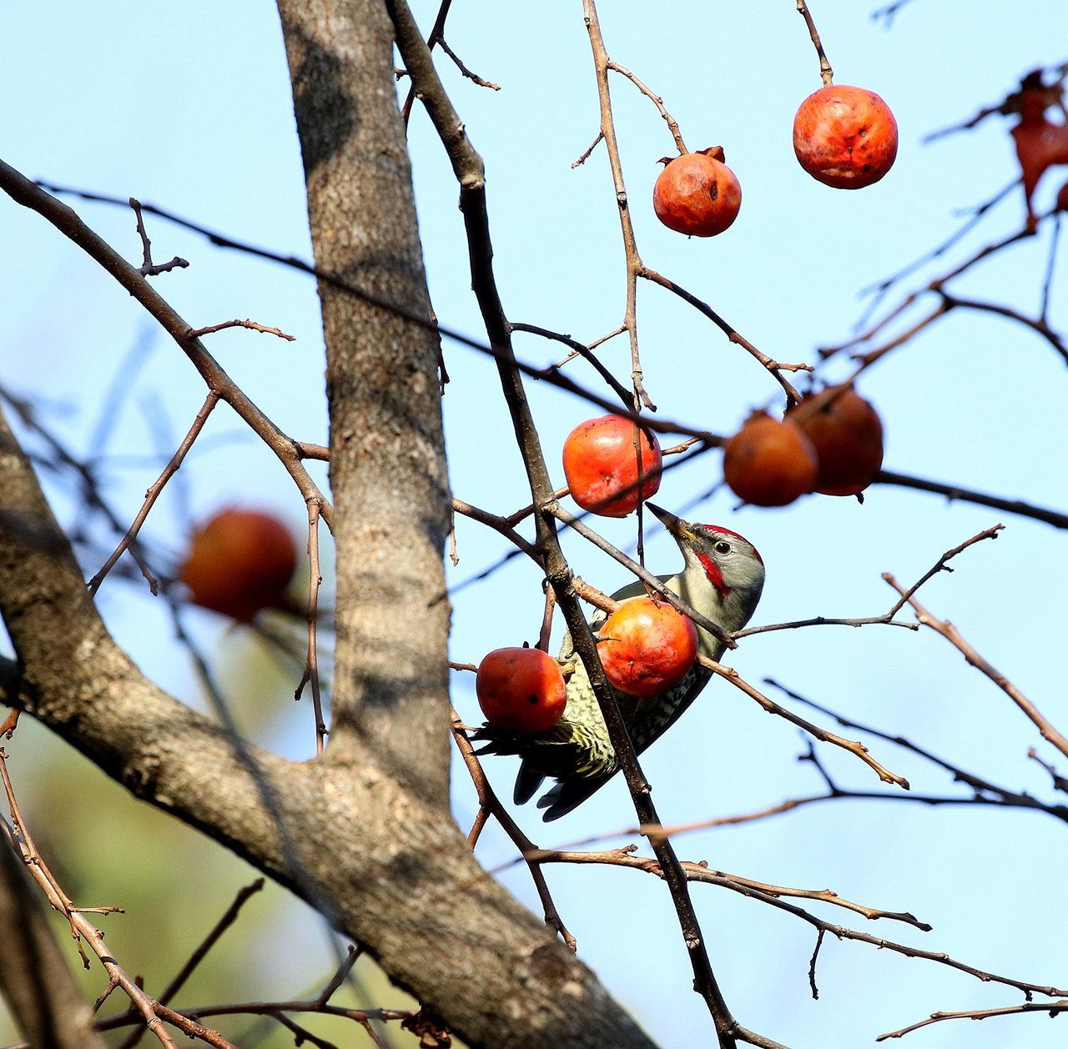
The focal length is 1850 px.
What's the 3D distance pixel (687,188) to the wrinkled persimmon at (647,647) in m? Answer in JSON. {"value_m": 0.26}
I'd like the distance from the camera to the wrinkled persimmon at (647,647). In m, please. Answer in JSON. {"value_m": 0.98}
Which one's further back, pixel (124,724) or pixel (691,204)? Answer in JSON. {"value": "pixel (691,204)"}
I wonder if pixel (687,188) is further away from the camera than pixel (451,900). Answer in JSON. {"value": true}
